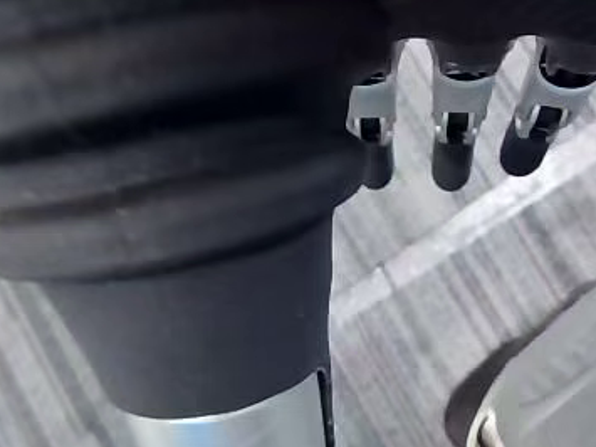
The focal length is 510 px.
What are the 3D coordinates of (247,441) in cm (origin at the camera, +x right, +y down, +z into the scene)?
(-0.7, 2.8, 6.4)

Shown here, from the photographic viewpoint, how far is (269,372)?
63 mm

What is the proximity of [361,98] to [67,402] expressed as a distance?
565mm

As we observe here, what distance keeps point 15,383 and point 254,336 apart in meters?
0.661

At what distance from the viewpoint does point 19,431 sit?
60.4 centimetres

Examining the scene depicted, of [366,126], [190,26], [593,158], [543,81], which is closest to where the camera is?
[190,26]

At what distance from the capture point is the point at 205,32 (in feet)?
0.161

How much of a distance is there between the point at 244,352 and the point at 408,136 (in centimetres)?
43.9

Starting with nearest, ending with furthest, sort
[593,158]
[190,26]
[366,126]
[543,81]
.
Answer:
1. [190,26]
2. [543,81]
3. [366,126]
4. [593,158]

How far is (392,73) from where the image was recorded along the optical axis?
143 mm

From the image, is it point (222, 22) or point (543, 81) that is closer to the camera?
point (222, 22)

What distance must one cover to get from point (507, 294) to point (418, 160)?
14.6 centimetres

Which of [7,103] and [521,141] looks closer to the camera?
[7,103]

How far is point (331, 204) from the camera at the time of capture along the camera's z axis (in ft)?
0.196

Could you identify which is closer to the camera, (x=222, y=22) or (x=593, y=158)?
(x=222, y=22)

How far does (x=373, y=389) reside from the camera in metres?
0.452

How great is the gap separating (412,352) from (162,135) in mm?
426

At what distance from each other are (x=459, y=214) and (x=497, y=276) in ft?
0.215

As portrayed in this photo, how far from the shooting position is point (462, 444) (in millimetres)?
411

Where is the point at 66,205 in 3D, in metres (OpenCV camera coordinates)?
(-0.022, -0.001, 0.055)

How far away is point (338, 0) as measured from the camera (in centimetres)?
5.4

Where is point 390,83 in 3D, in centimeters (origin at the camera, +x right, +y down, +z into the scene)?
(2.6, -3.8, 14.5)

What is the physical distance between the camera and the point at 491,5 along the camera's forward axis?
0.067m
